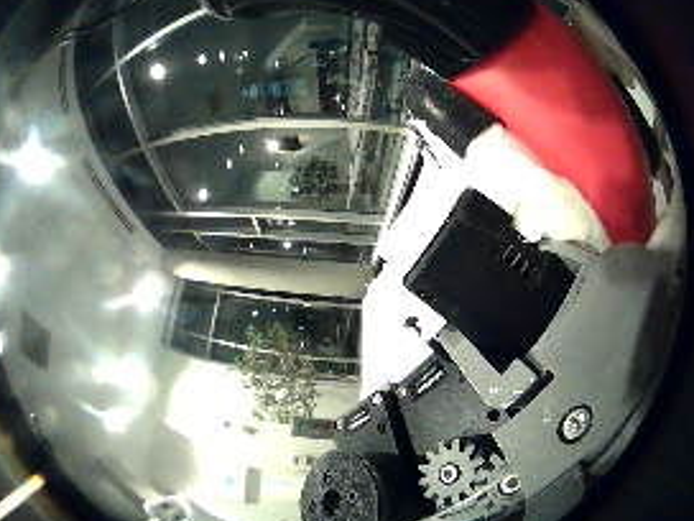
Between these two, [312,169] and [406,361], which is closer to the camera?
[406,361]

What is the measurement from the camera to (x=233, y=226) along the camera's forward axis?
2.881 m

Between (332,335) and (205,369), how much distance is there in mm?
2627

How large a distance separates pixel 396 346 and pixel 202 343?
13.749 feet

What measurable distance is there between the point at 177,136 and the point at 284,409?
11.152ft

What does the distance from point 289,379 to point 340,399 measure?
1328mm

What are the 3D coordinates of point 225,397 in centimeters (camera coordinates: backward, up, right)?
(-252.7, -241.1, -203.1)

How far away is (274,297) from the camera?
367.0cm

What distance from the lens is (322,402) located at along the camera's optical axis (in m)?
2.814

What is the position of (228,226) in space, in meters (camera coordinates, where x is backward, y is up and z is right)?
(-2.871, 0.563, -1.998)

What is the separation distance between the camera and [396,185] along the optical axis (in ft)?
6.049

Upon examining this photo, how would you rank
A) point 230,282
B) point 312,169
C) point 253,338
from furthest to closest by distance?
point 312,169
point 230,282
point 253,338

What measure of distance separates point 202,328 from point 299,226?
304.4cm

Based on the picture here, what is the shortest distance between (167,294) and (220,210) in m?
2.730

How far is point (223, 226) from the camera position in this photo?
285.4 cm

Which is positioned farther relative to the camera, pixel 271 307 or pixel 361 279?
pixel 271 307

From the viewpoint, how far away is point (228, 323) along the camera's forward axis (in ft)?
11.531

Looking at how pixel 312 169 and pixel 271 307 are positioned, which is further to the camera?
pixel 271 307

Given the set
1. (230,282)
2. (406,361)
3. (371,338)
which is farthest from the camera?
(230,282)

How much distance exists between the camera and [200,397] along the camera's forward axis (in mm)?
2396

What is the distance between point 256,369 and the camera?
6.874 feet

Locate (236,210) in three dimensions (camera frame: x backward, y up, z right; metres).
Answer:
(-2.422, 0.695, -1.573)

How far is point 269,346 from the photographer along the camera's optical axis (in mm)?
2333
